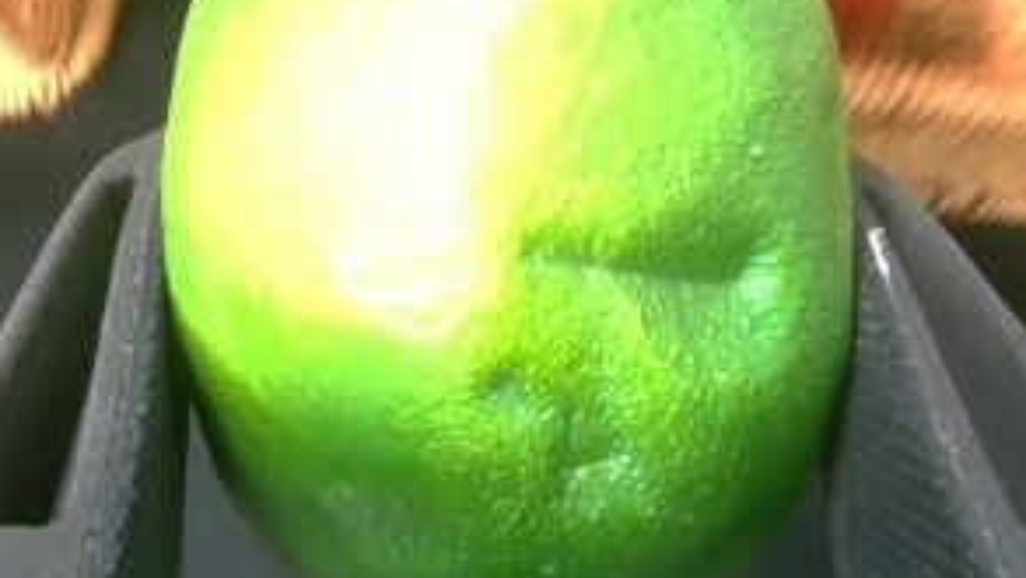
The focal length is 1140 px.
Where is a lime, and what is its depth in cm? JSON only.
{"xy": [513, 215], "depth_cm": 8.6}
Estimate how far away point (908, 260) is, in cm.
11.3
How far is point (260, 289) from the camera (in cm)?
9.5
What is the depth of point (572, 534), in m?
0.094
